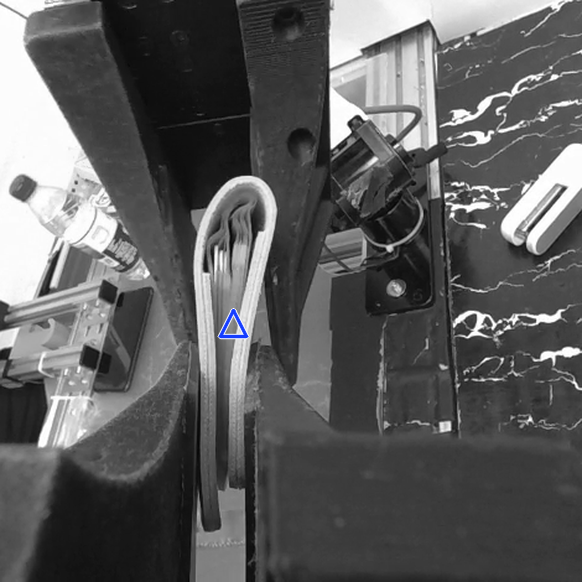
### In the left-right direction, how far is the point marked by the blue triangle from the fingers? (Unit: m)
right by 0.002

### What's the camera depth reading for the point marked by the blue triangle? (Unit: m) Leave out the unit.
0.124

